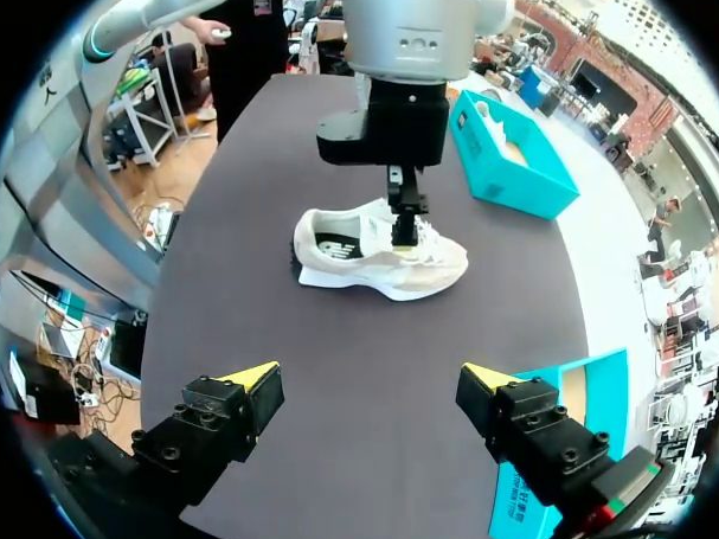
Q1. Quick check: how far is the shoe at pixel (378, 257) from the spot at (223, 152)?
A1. 0.494 m

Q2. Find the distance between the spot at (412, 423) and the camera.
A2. 0.323 m

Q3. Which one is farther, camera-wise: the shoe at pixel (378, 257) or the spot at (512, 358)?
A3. The spot at (512, 358)

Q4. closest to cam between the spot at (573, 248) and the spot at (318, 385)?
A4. The spot at (318, 385)

